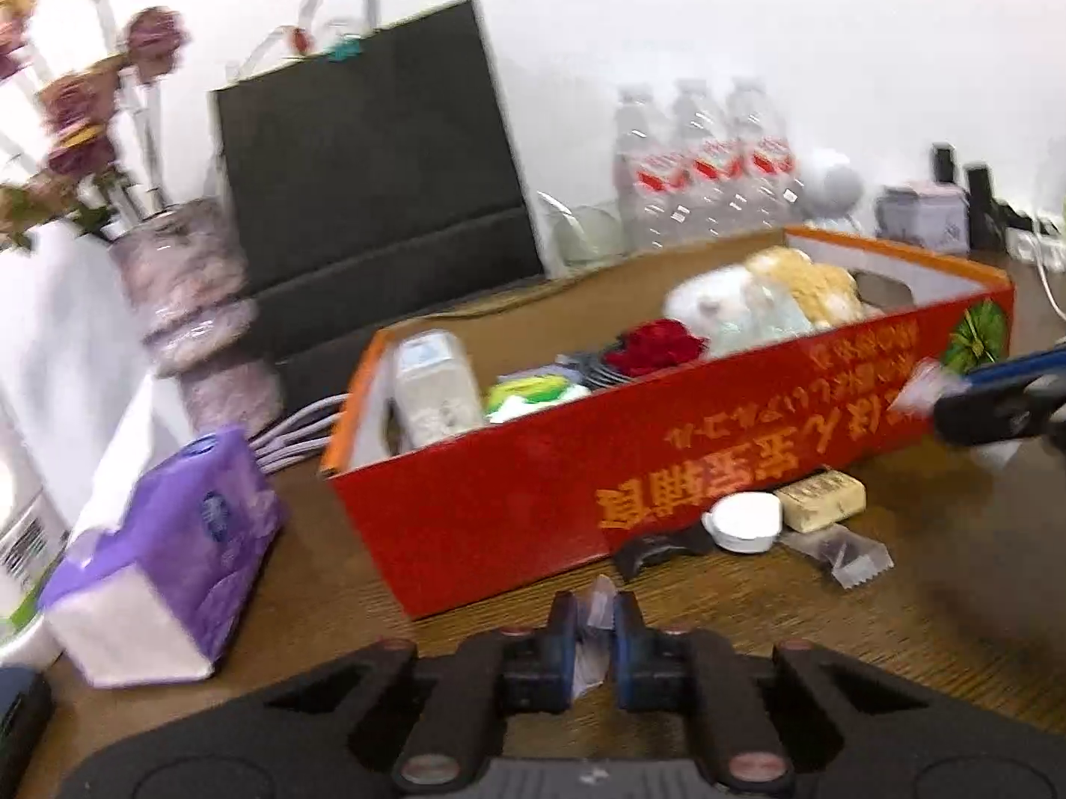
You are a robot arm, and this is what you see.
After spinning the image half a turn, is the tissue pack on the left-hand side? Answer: no
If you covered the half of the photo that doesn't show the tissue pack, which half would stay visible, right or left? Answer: left
